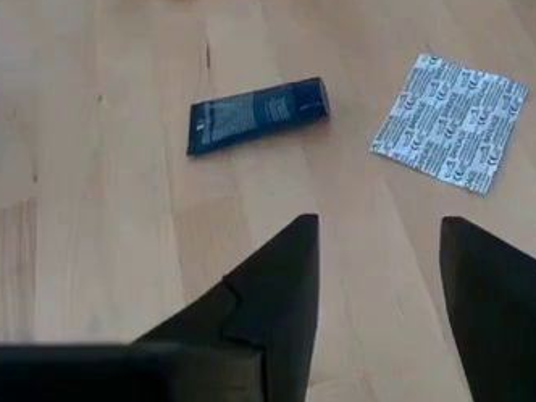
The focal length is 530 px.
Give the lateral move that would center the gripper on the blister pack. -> Right 0.068 m
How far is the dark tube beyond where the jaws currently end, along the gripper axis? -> ~0.248 m
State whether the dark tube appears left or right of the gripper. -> Left
